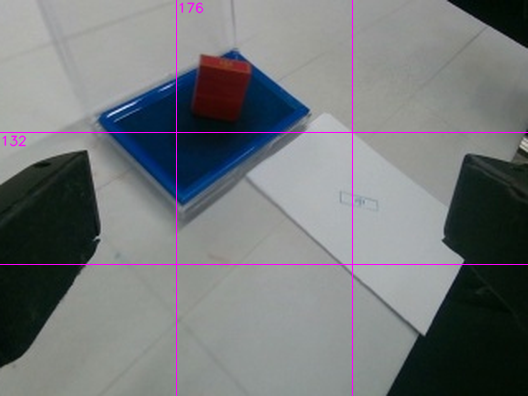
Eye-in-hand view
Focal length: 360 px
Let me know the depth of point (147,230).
About 20.9 cm.
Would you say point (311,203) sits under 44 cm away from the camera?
Yes.
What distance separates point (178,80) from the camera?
About 25.9 cm.
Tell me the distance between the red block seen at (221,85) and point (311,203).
About 10.0 cm.
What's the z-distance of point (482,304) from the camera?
About 24.8 cm.
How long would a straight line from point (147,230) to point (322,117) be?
About 17.5 cm.
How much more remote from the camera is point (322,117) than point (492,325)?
About 6.4 cm.
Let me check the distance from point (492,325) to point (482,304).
About 1.4 cm.
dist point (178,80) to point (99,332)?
About 17.7 cm.
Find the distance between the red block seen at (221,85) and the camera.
About 22.9 cm.
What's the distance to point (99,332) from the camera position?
About 17.3 cm.
